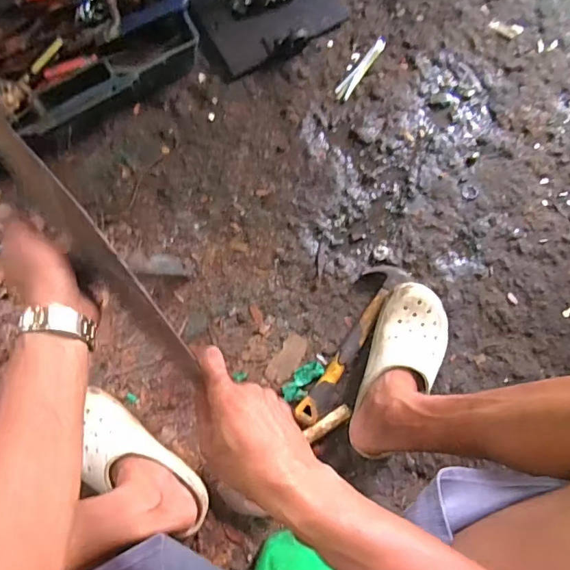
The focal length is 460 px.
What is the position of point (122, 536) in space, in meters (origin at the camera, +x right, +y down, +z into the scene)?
(-0.185, 0.286, 0.523)

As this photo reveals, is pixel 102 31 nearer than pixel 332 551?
No

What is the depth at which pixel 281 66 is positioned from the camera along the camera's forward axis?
2.638 feet

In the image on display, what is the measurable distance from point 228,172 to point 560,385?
1.869 ft

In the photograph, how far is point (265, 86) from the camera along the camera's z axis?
2.633 feet

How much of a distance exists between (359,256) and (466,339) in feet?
0.705

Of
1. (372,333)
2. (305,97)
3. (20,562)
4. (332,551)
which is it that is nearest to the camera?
(20,562)

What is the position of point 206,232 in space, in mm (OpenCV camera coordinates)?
(-129, -86, 766)

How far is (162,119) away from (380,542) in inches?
28.14

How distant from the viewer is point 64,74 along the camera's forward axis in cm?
74.4

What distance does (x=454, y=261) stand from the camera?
752 mm

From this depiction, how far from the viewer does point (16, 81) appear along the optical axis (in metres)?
0.738

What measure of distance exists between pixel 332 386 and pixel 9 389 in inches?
18.50

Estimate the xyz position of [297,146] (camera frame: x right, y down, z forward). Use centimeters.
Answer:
(2.1, -23.5, 79.0)

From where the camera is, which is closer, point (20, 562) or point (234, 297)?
point (20, 562)

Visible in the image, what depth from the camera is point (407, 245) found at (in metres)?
0.761

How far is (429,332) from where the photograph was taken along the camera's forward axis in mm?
683

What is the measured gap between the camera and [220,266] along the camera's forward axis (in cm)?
75.6

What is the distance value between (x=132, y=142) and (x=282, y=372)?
0.457 metres

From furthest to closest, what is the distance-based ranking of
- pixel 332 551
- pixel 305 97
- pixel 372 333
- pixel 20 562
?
pixel 305 97
pixel 372 333
pixel 332 551
pixel 20 562

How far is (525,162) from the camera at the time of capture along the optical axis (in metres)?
0.773

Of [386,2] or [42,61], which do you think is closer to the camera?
[42,61]

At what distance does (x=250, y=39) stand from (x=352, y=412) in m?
0.638
